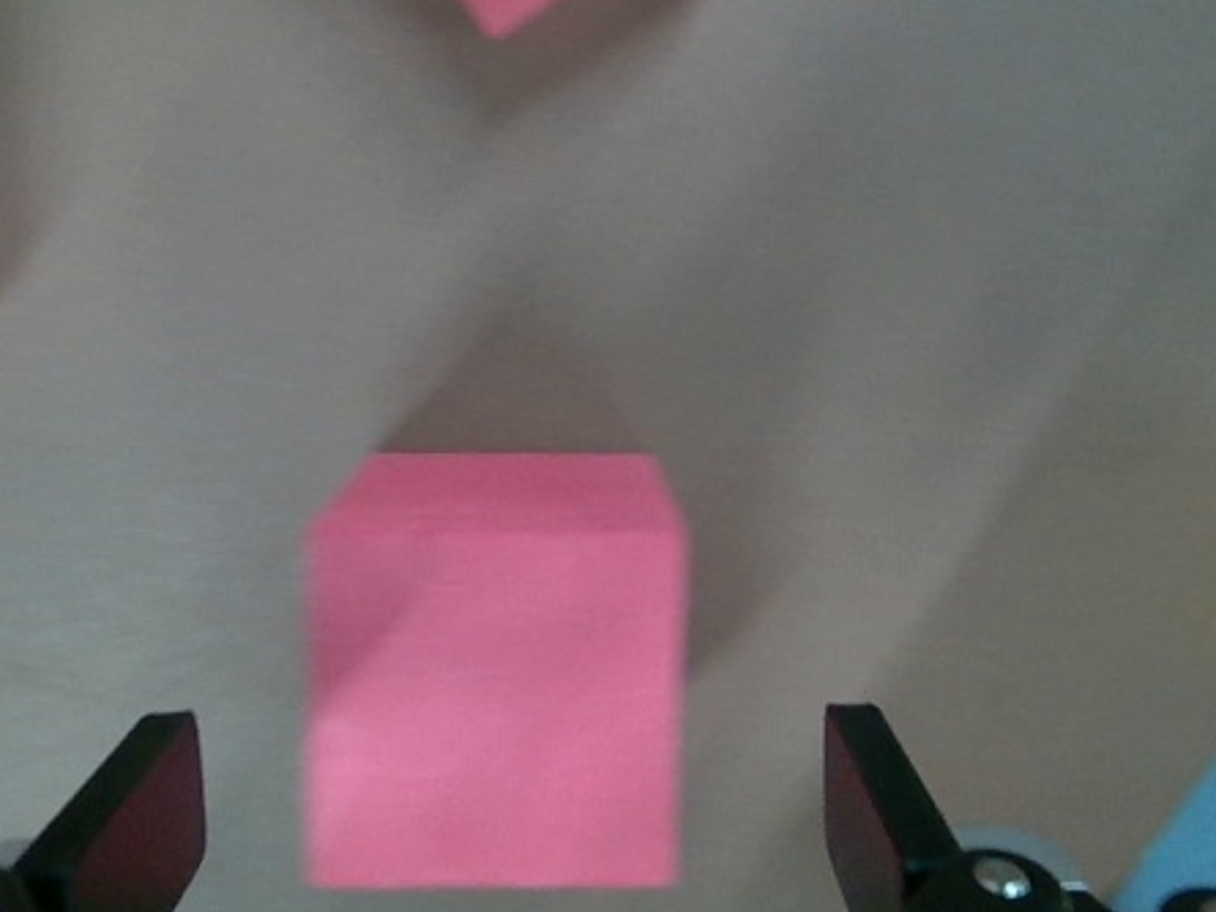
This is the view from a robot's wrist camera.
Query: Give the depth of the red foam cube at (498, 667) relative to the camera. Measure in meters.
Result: ~0.164m
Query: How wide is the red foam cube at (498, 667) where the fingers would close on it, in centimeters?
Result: ~5.8cm
